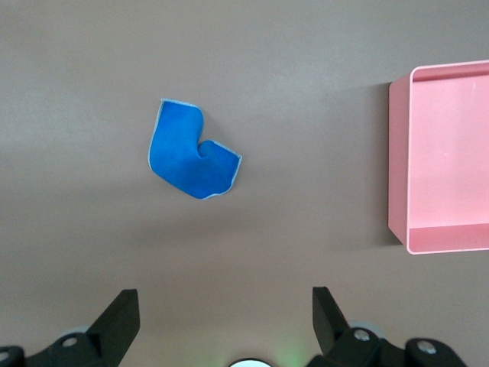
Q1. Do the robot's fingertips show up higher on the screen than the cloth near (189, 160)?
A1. No.

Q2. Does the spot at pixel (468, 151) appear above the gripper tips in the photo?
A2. Yes.

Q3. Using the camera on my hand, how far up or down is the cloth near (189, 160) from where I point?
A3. 60 mm up.

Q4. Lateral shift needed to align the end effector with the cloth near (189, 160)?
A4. Just about 88 mm left.

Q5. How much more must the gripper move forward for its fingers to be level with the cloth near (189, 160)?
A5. Looks like 382 mm.

